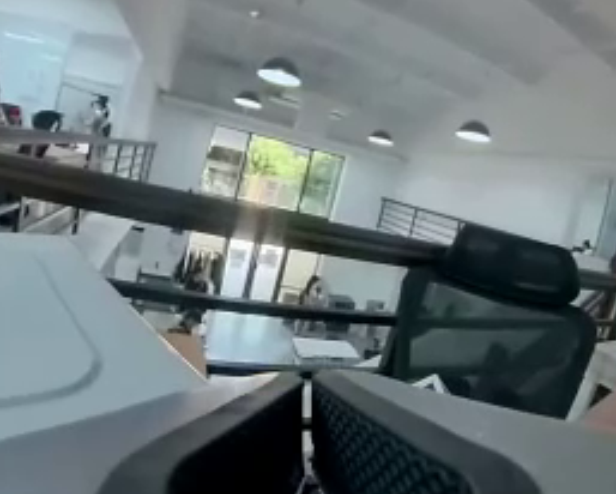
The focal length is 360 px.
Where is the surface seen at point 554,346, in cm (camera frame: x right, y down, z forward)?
(60.7, 26.4, 80.0)

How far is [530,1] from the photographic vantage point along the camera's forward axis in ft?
9.524

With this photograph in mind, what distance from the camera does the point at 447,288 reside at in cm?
91.2

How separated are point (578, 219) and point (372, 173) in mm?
3292

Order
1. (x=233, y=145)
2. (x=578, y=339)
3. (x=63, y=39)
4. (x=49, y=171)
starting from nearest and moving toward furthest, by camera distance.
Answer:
(x=49, y=171)
(x=578, y=339)
(x=63, y=39)
(x=233, y=145)

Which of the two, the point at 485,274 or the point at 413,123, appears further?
the point at 413,123

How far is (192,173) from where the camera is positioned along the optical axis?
5343mm

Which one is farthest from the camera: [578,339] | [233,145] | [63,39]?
[233,145]

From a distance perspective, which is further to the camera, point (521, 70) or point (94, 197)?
point (521, 70)

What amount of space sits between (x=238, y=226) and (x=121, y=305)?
0.575m

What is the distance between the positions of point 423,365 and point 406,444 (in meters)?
0.925

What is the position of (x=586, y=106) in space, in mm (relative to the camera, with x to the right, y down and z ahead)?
(3986, -1867, 4129)

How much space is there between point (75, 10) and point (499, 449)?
18.359 ft

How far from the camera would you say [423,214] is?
568.3 cm

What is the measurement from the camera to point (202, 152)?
5.300 meters

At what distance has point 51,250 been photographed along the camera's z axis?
0.279m

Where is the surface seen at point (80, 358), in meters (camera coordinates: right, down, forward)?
(-0.111, 0.058, 0.162)

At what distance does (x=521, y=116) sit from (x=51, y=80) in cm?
668.4

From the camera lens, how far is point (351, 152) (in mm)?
5728

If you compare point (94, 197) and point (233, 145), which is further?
point (233, 145)

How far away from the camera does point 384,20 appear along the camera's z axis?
3.935 metres

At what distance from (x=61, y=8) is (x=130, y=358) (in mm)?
5538

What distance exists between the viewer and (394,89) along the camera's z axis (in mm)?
5279
